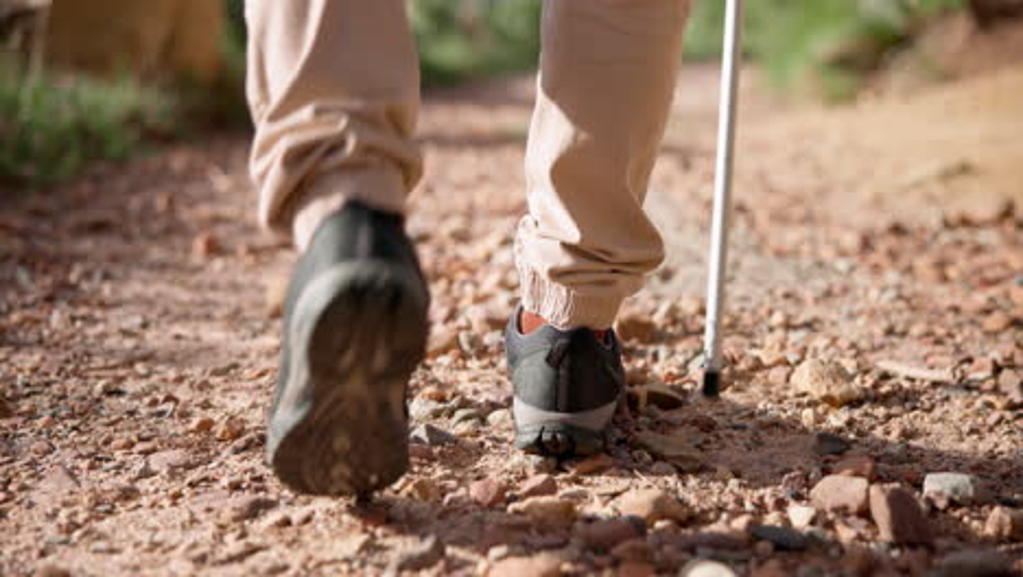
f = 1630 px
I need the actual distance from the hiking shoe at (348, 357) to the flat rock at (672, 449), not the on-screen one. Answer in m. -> 0.390
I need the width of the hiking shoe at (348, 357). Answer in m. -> 0.091
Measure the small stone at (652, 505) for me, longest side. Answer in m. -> 0.058
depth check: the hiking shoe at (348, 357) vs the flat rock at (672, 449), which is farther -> flat rock
